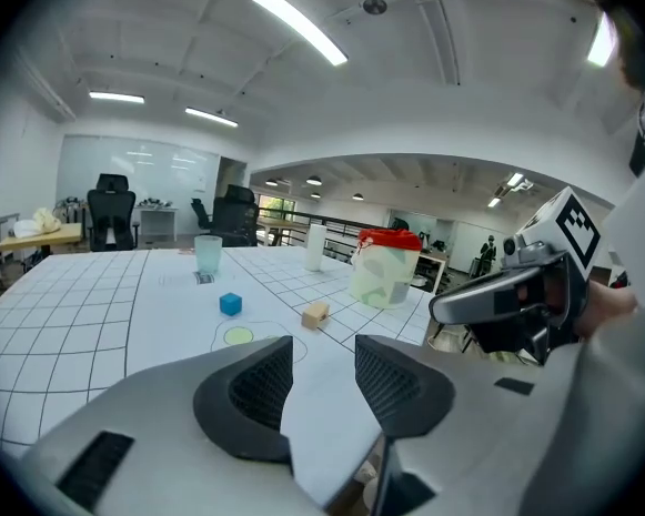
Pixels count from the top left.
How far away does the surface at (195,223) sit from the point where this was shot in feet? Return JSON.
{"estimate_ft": 11.9}
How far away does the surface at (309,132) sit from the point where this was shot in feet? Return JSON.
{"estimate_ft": 9.9}
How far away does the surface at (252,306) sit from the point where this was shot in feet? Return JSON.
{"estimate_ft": 1.1}
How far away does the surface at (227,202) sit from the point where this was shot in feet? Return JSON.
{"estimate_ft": 4.6}
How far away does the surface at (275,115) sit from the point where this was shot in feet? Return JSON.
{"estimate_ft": 11.5}
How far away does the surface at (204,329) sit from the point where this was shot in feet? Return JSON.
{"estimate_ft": 0.8}
